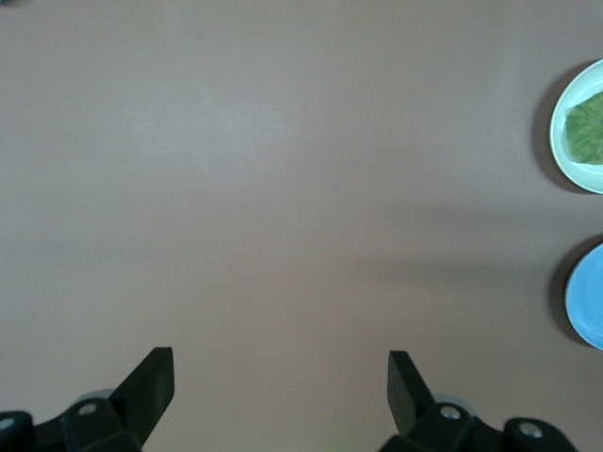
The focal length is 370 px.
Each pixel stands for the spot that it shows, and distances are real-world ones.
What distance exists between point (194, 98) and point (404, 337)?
529mm

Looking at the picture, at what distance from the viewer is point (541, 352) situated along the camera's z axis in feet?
2.008

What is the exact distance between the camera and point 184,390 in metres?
0.674

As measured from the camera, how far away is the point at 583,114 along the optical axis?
535 mm

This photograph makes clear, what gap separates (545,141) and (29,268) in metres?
0.896

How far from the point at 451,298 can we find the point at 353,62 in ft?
1.348

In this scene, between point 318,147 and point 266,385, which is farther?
point 266,385

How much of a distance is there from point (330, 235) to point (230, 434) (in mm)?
424

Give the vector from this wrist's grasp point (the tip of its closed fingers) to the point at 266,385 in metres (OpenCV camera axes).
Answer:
(-0.059, 0.220, 0.495)

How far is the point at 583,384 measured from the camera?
616mm

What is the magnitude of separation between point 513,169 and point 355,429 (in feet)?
1.716

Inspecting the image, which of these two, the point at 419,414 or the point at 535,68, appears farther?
the point at 535,68

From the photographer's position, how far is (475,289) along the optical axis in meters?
0.602

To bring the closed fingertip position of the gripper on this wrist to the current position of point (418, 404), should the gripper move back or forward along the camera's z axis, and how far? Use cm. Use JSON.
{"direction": "back", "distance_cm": 5.1}

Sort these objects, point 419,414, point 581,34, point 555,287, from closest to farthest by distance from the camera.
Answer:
point 419,414 → point 581,34 → point 555,287

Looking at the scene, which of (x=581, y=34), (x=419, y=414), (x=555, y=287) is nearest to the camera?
(x=419, y=414)

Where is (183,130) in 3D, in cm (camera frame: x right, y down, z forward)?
(-19.8, -16.3, 59.3)

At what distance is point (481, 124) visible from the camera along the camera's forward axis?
559mm

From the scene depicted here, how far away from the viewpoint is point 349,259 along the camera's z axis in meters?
0.609

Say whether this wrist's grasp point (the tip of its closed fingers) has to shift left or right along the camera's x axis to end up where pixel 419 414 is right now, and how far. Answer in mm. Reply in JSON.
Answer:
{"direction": "right", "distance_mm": 46}

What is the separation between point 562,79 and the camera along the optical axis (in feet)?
1.771

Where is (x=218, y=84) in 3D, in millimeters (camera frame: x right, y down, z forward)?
(-137, -232, 577)

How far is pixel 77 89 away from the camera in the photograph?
0.595m

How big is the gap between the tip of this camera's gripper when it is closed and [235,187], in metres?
0.470

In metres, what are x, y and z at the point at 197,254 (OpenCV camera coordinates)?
(-0.184, 0.042, 0.627)

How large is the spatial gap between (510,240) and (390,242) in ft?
0.626
